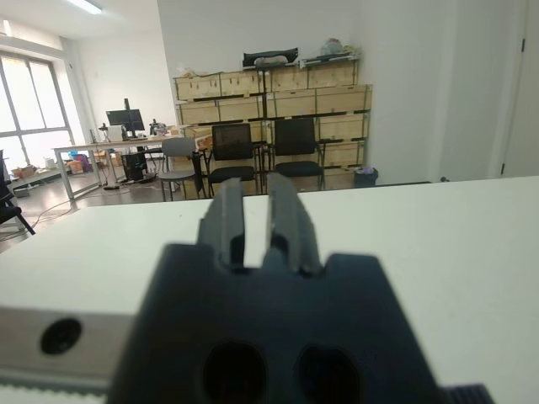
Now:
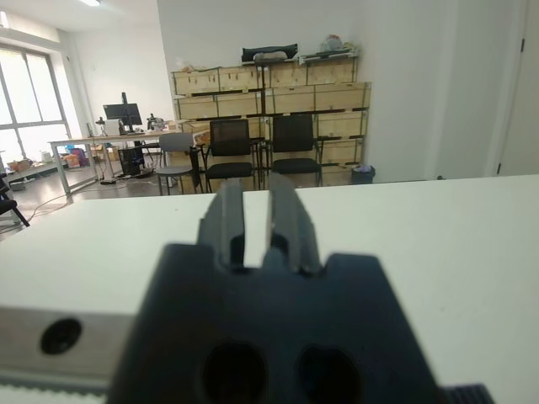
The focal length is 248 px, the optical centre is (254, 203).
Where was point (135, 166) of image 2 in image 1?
[138, 171]
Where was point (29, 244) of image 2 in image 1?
[33, 249]
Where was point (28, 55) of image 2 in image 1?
[31, 63]
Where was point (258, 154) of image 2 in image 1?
[261, 158]
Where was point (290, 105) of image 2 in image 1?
[292, 109]
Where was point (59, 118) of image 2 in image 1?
[62, 124]
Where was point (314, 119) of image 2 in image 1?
[316, 122]
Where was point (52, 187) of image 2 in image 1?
[56, 193]
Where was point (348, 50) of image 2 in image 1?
[348, 54]
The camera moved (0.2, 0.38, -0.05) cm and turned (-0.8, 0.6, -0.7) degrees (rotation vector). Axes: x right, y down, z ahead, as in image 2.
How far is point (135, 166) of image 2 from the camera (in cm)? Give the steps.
Same point in image 1: (138, 171)
Lens distortion: small
With the camera's turn undone = (138, 171) rotated by (0.8, -0.6, 0.7) degrees = (135, 166)
Disparity in x = 135 - 135 = 0 px, too small to triangulate
Estimated depth ≈ 417.2 cm
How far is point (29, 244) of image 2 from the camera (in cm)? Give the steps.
Same point in image 1: (33, 249)
Lens distortion: small
With the camera's turn undone = (33, 249) rotated by (0.8, -0.6, 0.7) degrees = (28, 243)
Disparity in x = 28 - 29 = -1 px, too small to triangulate
Estimated depth ≈ 43.9 cm
